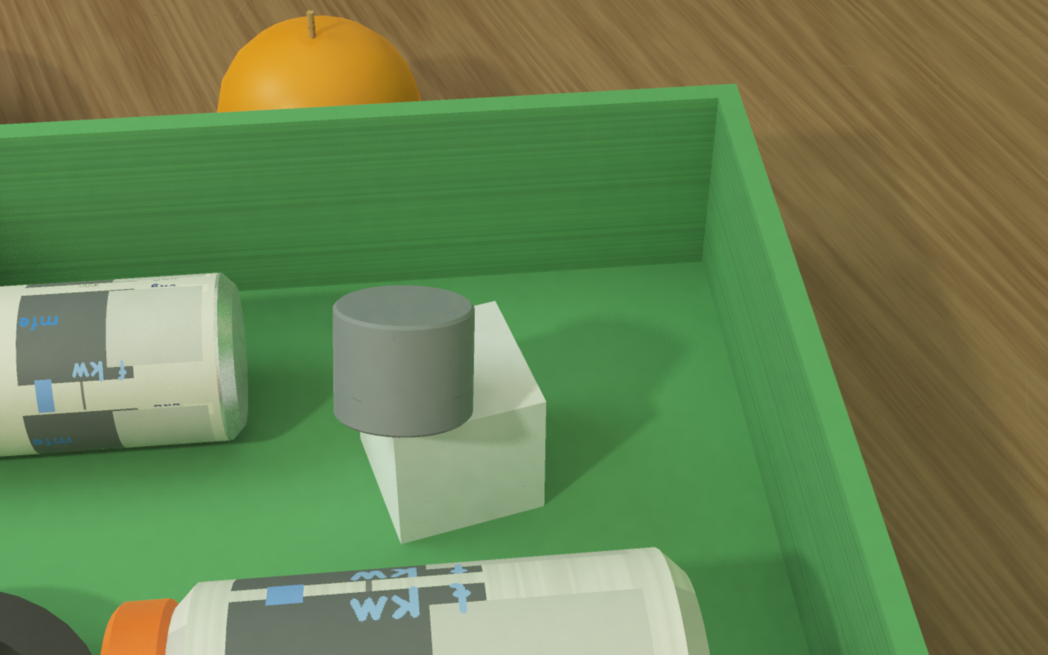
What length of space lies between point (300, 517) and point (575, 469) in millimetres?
87

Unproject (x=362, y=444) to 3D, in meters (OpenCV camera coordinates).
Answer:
(-0.052, 0.038, 0.535)

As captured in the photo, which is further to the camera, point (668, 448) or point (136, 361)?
point (668, 448)

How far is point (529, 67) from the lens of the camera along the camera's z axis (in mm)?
696

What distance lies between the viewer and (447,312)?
1.491ft

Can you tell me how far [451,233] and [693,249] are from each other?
8.8 centimetres

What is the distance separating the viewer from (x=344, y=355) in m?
0.451

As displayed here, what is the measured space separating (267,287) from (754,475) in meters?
0.186

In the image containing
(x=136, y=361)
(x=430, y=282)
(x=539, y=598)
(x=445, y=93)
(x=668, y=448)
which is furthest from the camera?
(x=445, y=93)

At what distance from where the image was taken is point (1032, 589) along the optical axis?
49.7cm

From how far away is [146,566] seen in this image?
498 millimetres

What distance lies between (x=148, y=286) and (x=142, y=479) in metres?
0.062

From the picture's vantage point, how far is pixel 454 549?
0.503 meters

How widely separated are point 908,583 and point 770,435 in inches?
2.37

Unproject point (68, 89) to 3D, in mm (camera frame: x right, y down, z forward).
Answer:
(-187, -98, 683)

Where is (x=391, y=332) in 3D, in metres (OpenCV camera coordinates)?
(-0.035, 0.001, 0.442)

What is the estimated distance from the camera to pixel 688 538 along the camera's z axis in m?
0.507

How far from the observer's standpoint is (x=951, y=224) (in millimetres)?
622

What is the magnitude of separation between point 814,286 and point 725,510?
11.6cm

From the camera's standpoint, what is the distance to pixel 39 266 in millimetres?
571

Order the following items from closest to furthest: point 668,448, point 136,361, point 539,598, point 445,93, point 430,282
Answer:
point 539,598 → point 136,361 → point 668,448 → point 430,282 → point 445,93

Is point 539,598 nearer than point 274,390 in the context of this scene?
Yes

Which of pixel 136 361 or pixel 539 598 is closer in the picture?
pixel 539 598
